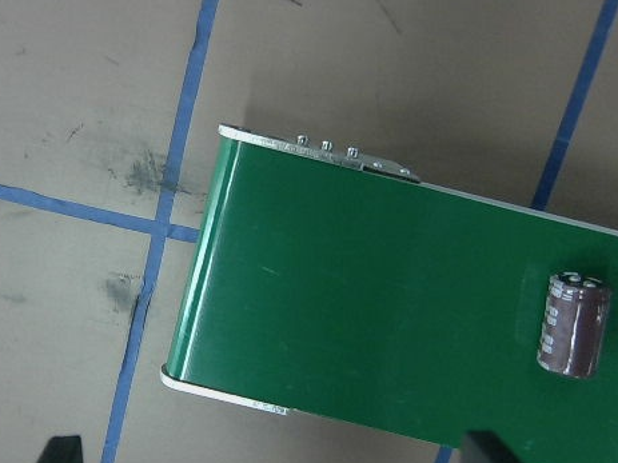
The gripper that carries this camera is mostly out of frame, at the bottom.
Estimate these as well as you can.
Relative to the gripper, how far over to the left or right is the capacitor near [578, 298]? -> I'd say 18 centimetres to the right.
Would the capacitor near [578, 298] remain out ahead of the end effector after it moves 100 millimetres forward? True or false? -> True.
